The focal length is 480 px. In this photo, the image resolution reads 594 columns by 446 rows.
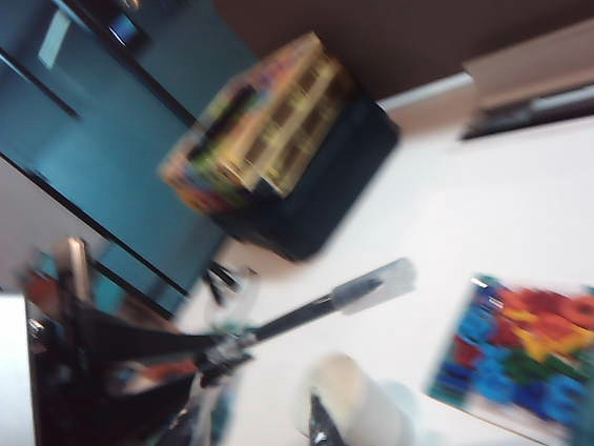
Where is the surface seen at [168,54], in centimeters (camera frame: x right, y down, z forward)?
(-85.7, -112.8, 319.7)

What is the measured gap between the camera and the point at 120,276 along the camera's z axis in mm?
2793

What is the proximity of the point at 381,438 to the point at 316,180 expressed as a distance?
0.39m

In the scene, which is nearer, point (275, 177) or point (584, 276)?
point (584, 276)

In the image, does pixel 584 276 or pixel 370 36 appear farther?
pixel 370 36

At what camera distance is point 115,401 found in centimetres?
23.4

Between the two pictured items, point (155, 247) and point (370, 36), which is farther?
point (155, 247)

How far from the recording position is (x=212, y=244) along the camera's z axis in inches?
128.82

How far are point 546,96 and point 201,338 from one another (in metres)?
0.53

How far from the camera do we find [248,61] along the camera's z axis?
341.8 centimetres

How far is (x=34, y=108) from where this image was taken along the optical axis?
294.2cm

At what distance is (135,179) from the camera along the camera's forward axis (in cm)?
310.4

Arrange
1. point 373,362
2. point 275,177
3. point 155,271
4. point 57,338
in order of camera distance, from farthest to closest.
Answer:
point 155,271 → point 275,177 → point 373,362 → point 57,338

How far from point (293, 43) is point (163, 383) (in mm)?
712

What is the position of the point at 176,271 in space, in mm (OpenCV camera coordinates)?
(-792, 320, 3145)

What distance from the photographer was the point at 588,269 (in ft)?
1.30

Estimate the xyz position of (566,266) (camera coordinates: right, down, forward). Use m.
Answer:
(0.232, 0.037, 0.412)

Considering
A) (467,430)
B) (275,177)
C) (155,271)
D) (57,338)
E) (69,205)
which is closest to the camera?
(57,338)

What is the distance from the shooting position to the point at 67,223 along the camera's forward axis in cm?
231.2

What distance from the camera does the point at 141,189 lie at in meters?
3.12

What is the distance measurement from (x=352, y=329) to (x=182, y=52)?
307.8cm

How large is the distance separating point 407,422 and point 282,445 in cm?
17.0

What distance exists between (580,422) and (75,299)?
0.33m
